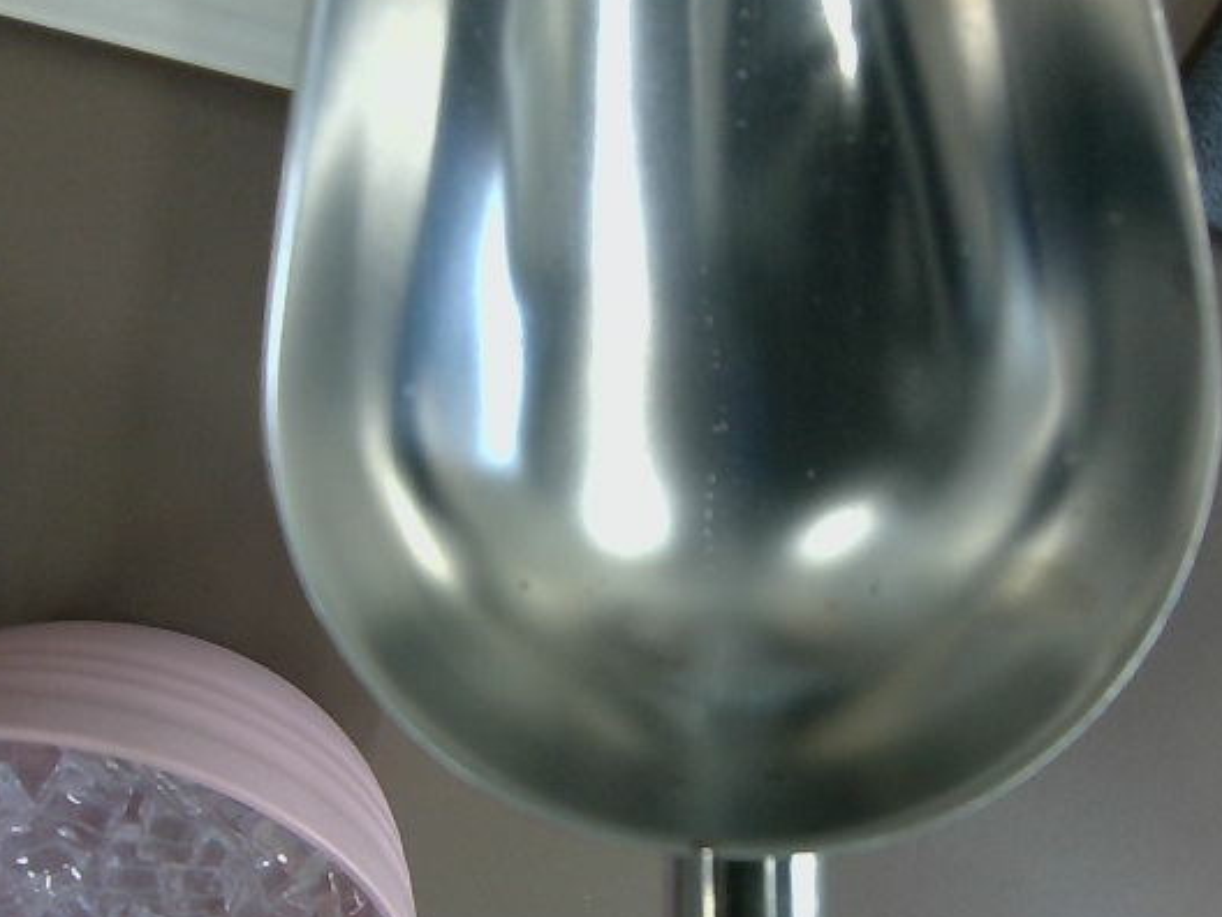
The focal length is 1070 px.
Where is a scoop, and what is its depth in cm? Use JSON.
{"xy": [746, 406], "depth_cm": 15.8}
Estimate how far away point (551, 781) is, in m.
0.137
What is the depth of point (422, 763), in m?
0.390
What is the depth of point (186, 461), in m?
0.318
